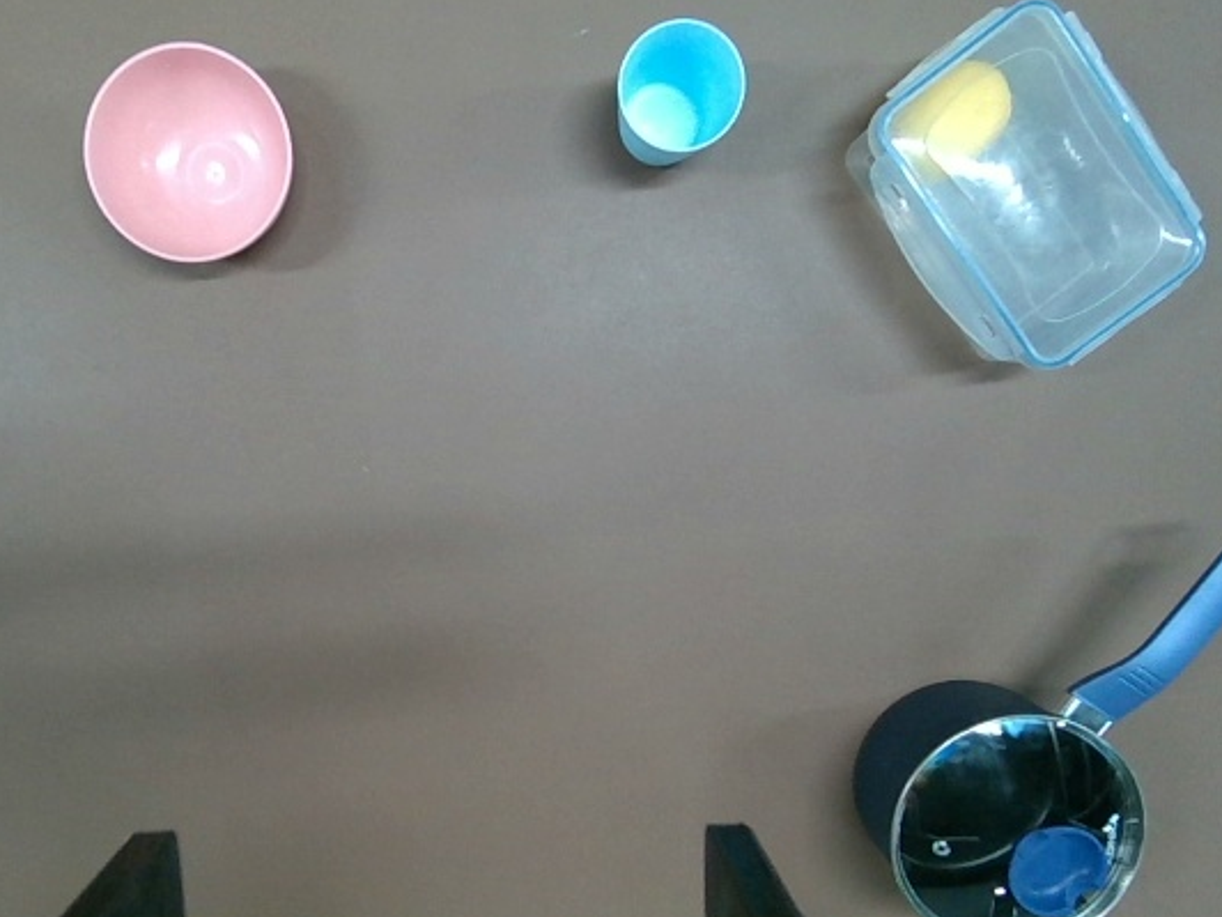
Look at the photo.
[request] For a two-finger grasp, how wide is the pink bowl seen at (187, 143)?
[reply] Roughly 0.132 meters
